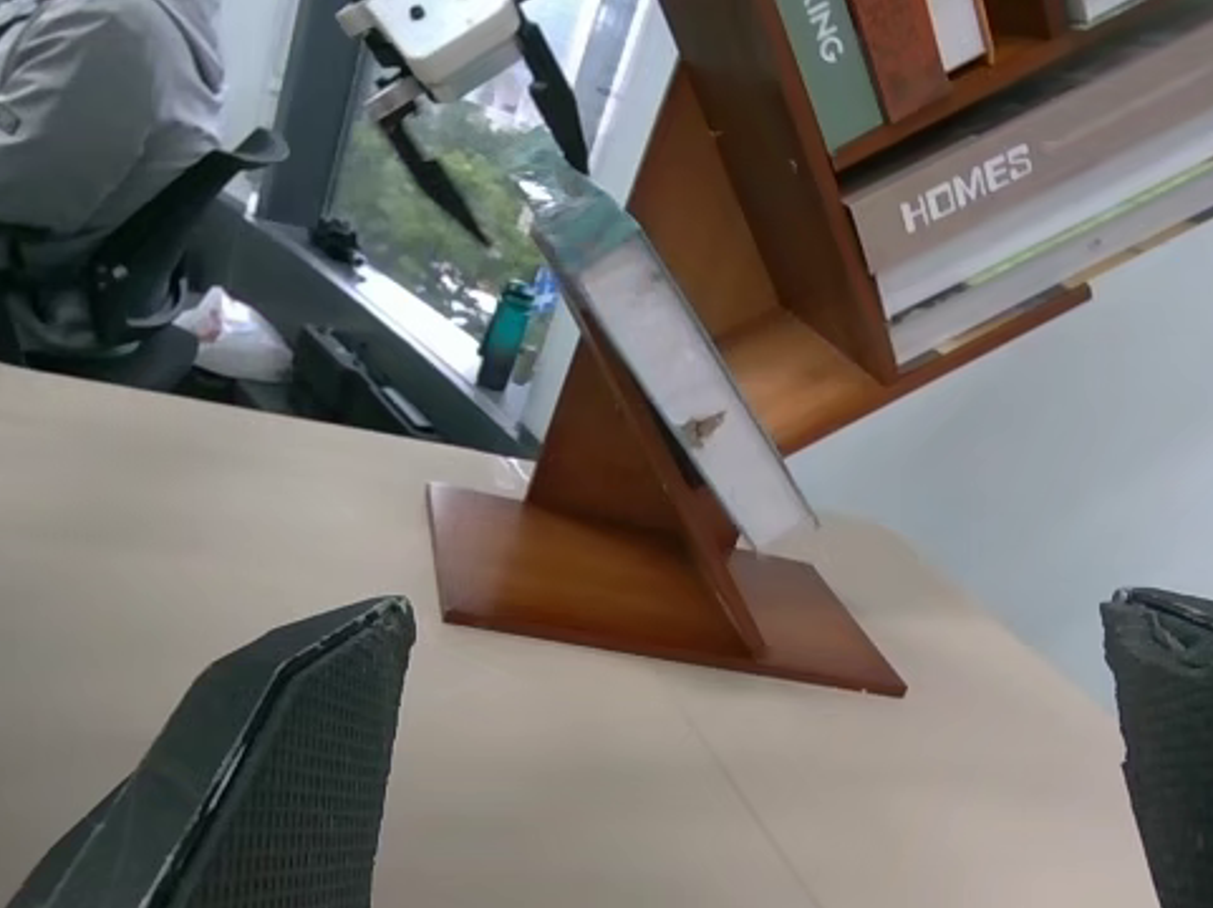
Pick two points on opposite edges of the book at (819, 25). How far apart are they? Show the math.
True size ≈ 2.8 cm
Edges: (791, 35), (851, 14)
Size in the image = √((851 − 791)² + (35 − 14)²) = 64 px
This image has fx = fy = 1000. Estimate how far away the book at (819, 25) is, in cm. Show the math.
Depth = focal length × true size / size in the image = 1000 × 2.8 / 64 = 43.8 cm
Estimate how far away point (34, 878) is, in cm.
6.2
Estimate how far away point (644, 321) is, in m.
0.429
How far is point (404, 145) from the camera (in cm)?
41.9
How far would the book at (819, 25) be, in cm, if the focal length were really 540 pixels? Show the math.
Depth = focal length × true size / size in the image = 540 × 2.8 / 64 = 23.6 cm
